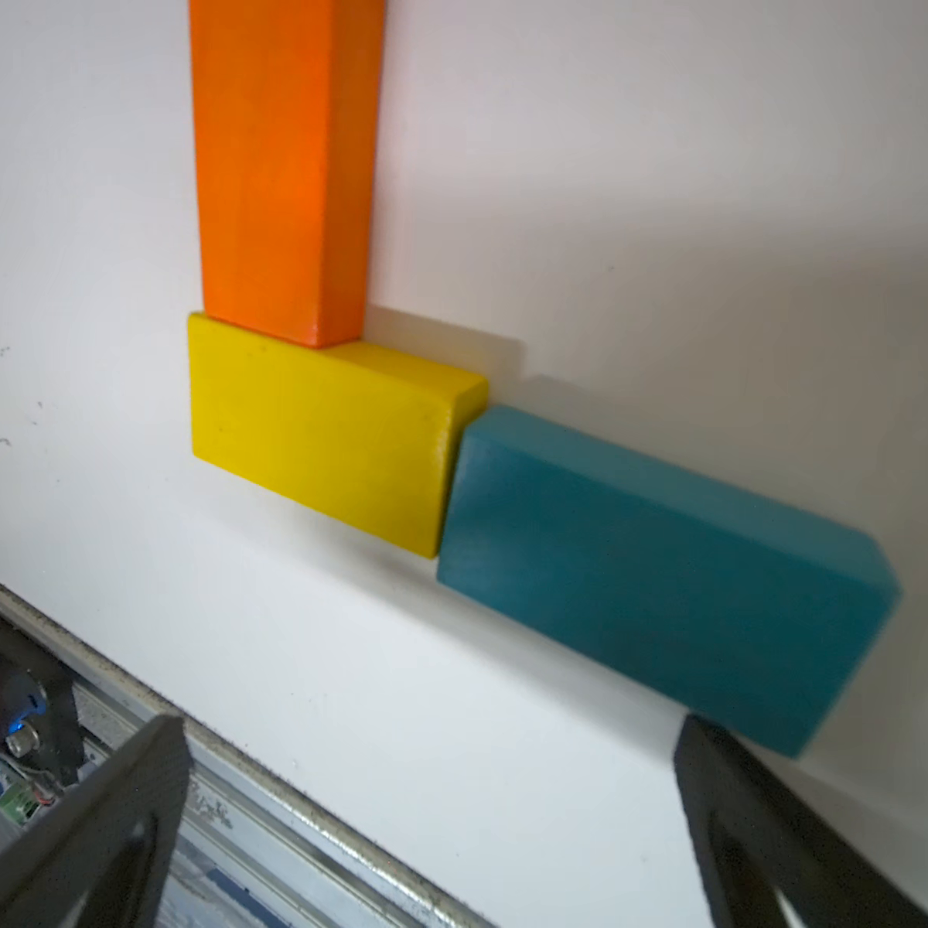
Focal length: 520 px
How far away from the viewer does the teal block located at x=662, y=580 sit?
a. 166 mm
b. 784 mm
c. 360 mm
d. 76 mm
-> d.
In this picture, how far from the camera is the yellow block located at x=326, y=424?
a. 96 mm
b. 459 mm
c. 209 mm
-> a.
I need the width of the yellow block located at x=326, y=424.
a. 171 mm
b. 31 mm
c. 54 mm
d. 96 mm
-> b.
Next, the distance between the teal block located at x=662, y=580 and the yellow block located at x=326, y=424.
a. 171 mm
b. 102 mm
c. 36 mm
d. 60 mm
-> d.
